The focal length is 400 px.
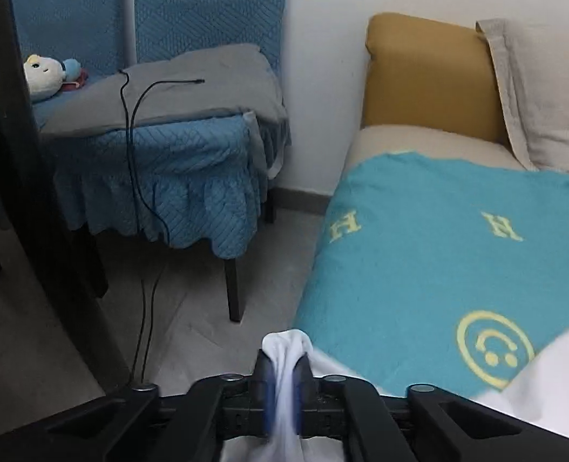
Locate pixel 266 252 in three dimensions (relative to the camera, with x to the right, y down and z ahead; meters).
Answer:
(-0.045, 0.056, 1.034)

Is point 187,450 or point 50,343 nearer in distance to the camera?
point 187,450

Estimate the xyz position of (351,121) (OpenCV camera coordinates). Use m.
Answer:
(0.168, -0.277, 0.981)

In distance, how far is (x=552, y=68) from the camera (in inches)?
22.46

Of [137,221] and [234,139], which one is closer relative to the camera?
[234,139]

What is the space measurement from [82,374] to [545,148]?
0.981 m

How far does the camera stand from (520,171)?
0.549 metres

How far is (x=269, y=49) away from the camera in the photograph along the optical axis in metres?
0.898

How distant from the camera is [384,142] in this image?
0.647 m

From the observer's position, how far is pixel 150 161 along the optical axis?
1.993ft

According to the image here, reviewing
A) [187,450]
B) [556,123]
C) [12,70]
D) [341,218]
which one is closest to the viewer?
[187,450]

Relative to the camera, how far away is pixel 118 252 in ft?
3.332

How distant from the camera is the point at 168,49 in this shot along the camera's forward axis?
0.911 m

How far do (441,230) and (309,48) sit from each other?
0.667 m

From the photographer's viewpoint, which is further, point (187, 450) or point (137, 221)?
point (137, 221)

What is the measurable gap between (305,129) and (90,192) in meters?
0.577

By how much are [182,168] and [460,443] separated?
59.7cm

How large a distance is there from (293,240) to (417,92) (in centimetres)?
51.8

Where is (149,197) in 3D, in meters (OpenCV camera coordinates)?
(-0.230, -0.059, 0.662)

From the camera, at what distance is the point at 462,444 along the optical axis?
63 mm

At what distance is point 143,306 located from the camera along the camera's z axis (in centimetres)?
87.2

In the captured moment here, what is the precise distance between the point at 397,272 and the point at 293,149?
2.469 ft

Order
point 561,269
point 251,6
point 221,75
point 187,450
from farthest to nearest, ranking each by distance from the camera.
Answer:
point 251,6 → point 221,75 → point 561,269 → point 187,450
